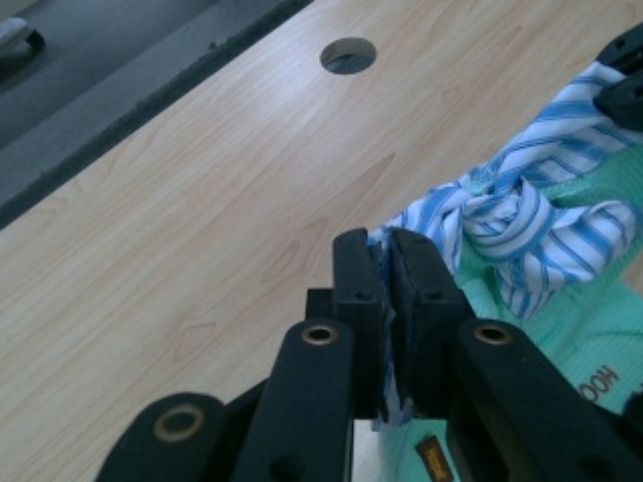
In terms of depth, which comes first from the camera: pixel (595, 268) or pixel (213, 65)?
pixel (595, 268)

Let me know the depth of pixel (67, 39). [mm]
1438

What's the depth to pixel (541, 65)? [mm]
338

I'd like to know the distance between pixel (422, 139) and pixel (595, 268). [mm]
204

From the camera, how far is pixel (43, 378)? [mm]
271

